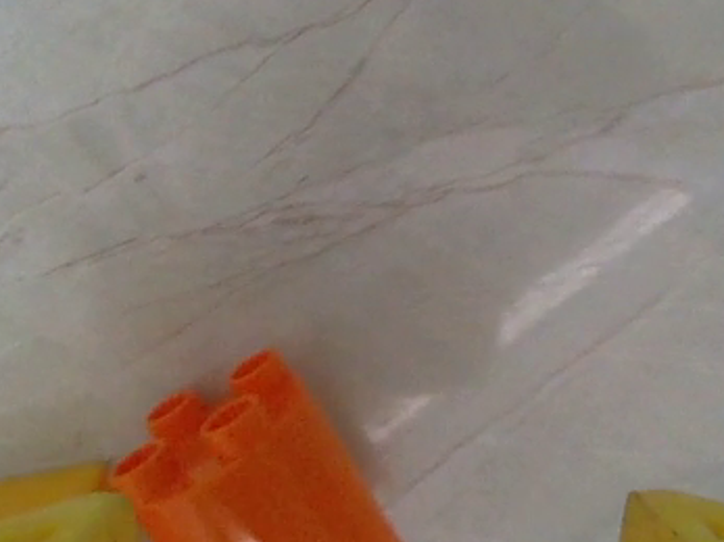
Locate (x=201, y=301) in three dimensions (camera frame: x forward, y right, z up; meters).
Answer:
(0.138, -0.027, -0.005)

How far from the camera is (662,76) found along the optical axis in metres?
0.137

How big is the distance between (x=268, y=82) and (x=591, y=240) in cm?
6.2

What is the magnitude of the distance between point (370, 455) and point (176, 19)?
0.081 m

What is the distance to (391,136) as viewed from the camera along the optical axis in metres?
0.135

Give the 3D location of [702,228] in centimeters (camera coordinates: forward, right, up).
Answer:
(14.5, 6.1, 0.8)

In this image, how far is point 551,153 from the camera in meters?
0.139

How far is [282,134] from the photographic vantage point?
133 mm

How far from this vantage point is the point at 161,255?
135 millimetres

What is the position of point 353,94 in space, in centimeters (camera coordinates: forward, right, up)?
(13.3, -0.1, 2.9)

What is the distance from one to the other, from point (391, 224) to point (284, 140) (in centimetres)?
2.3

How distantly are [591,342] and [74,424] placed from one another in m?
0.091

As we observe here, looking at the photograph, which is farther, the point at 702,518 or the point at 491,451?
the point at 491,451

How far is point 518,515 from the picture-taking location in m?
0.154

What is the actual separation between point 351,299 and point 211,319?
0.024m

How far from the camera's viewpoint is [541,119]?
0.137 metres

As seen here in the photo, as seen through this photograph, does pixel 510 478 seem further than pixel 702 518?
Yes

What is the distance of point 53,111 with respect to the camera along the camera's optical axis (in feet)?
0.420

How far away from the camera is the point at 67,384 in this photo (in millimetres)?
139

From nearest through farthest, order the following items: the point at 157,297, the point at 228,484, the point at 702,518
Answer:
1. the point at 702,518
2. the point at 228,484
3. the point at 157,297

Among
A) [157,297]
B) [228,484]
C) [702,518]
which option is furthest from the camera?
[157,297]

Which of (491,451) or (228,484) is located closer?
(228,484)
